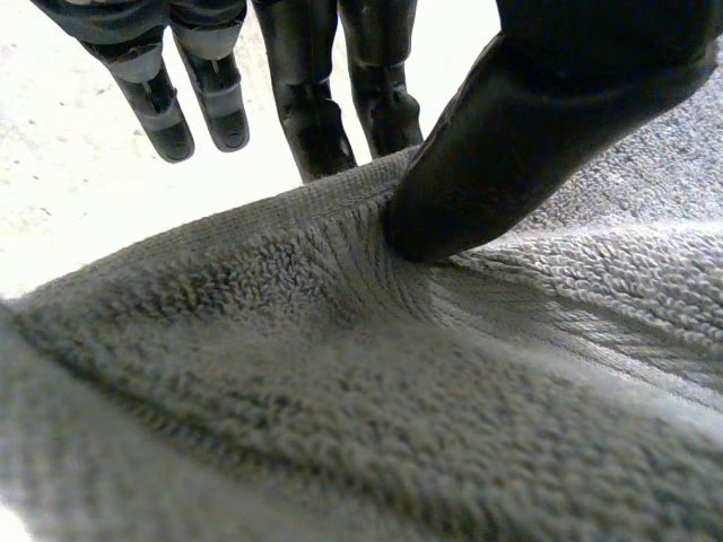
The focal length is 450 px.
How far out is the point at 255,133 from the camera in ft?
1.839

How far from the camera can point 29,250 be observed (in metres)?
0.447

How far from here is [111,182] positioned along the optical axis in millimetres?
481

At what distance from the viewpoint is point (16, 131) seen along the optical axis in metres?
0.434

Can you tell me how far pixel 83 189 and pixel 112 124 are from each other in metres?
0.077

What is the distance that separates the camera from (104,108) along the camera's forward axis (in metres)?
0.471

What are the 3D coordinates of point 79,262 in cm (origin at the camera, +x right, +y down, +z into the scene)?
(-30.3, -1.3, 47.1)

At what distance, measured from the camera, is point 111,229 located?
0.484m

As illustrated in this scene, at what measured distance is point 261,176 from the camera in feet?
1.866

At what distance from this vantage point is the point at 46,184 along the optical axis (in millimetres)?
450

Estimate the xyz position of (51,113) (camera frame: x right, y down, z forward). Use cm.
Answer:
(-31.6, -16.4, 44.7)

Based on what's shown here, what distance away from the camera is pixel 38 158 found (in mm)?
445

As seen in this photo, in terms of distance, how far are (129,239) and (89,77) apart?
174 mm

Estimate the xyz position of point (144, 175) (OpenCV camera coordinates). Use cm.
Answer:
(-24.6, -11.2, 49.7)
